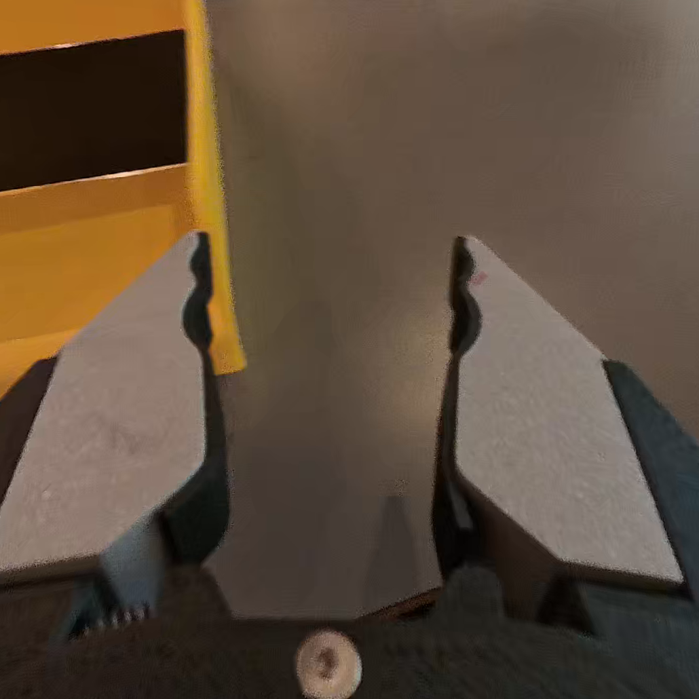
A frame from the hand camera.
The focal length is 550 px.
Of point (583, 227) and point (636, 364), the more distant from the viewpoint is point (583, 227).
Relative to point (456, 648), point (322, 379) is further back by 17 cm.
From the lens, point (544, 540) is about 7 cm away.
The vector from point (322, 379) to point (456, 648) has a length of 17 cm.
